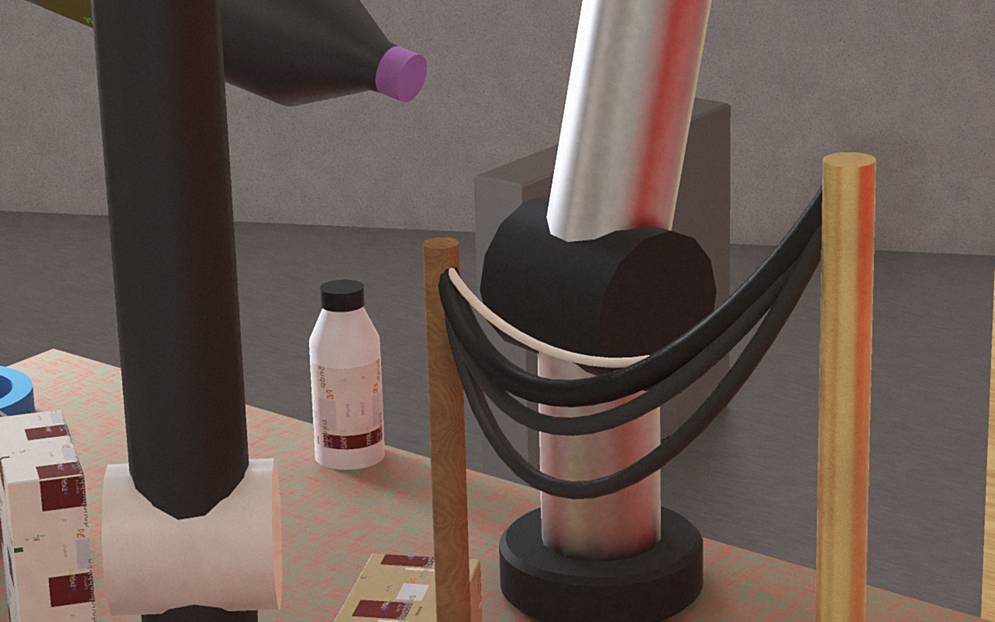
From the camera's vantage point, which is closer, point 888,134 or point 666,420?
point 666,420

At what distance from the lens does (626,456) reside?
1565 millimetres

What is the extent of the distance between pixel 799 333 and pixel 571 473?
3.146 m

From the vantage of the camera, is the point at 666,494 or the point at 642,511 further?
the point at 666,494

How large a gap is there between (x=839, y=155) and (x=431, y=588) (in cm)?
53.9

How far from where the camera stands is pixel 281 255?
517.1cm

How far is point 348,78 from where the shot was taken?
1.578 meters

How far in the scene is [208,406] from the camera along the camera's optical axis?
133.2cm

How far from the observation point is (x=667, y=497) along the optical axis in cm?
401.5

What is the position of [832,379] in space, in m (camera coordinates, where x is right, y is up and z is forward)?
(0.130, -0.027, 1.022)

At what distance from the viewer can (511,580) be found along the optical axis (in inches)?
62.90

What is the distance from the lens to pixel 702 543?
1.614 meters

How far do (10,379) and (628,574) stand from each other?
22.63 inches

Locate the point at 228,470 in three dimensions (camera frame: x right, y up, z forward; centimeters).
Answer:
(-13.8, -8.2, 135.0)

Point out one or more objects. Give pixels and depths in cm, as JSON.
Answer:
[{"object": "bottle", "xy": [346, 380], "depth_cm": 179.5}]

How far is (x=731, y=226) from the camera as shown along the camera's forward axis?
16.918 feet

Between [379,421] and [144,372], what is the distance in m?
0.508

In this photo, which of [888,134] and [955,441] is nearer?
[955,441]
